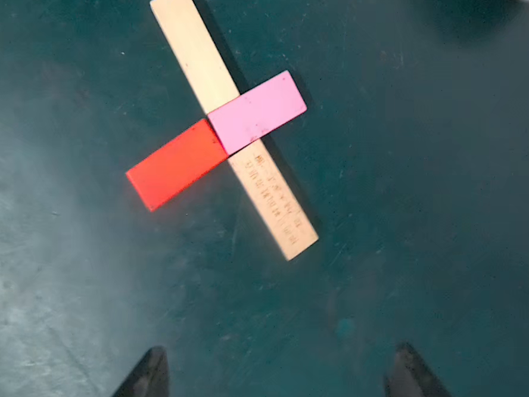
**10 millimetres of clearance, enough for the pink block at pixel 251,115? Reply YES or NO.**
NO.

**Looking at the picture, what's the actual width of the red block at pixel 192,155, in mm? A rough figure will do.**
Approximately 29 millimetres.

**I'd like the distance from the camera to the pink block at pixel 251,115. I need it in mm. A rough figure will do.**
Approximately 270 millimetres.

